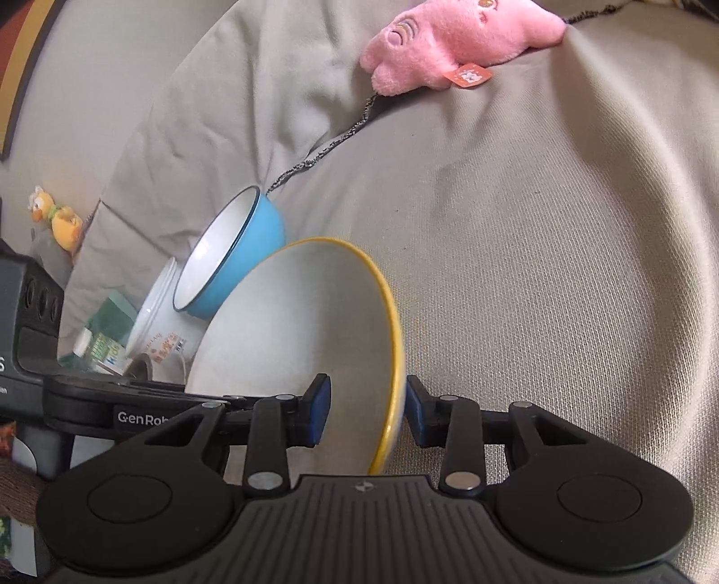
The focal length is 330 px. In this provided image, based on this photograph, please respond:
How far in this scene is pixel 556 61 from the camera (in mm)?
211

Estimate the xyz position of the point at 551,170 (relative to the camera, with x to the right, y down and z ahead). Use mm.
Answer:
(111, -78, 167)

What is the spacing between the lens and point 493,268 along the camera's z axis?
0.17m

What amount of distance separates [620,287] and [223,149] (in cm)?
53.9

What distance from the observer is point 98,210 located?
54.6 cm

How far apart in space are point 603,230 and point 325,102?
1.334 ft

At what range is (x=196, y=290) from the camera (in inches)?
12.63

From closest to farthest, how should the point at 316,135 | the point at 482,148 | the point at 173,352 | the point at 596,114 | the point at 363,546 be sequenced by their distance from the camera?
the point at 363,546
the point at 596,114
the point at 482,148
the point at 173,352
the point at 316,135

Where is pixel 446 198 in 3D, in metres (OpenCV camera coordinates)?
(0.055, -0.070, 0.214)

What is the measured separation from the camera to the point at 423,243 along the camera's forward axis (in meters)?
0.21

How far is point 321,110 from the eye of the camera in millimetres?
418

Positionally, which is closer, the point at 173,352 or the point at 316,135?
the point at 173,352

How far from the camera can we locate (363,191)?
291mm

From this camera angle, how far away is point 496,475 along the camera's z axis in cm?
10.6

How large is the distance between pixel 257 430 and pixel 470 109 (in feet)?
0.96

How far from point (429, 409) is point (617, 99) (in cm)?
21.5

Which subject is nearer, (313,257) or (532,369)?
(532,369)

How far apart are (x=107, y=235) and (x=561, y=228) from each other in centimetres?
81.7

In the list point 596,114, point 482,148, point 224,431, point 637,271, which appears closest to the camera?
point 224,431

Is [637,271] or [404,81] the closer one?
[637,271]

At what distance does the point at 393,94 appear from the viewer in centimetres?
34.5

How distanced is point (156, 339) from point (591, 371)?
1.278ft

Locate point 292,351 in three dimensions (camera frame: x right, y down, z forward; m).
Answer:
(-0.039, 0.027, 0.177)
